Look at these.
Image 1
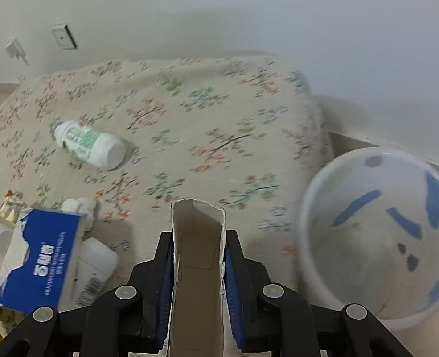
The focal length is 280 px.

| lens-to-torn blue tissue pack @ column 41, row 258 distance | 6.6 in |
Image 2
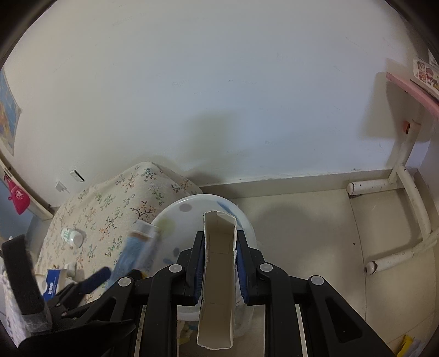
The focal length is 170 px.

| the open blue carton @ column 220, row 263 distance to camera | 3.9 in |
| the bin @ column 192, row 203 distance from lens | 10.8 in |
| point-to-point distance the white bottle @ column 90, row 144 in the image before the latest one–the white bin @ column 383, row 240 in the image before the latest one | 15.9 in |
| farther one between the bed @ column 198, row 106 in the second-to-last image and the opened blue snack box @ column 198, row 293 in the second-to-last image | The bed |
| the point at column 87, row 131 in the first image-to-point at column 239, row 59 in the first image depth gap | 2.5 in |
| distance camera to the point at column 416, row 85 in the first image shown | 14.8 in |
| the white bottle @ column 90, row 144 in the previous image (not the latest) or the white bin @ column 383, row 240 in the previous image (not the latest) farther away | The white bin |
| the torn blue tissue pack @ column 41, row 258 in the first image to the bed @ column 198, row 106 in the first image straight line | 9.2 in |
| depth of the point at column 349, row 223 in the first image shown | 14.4 in |
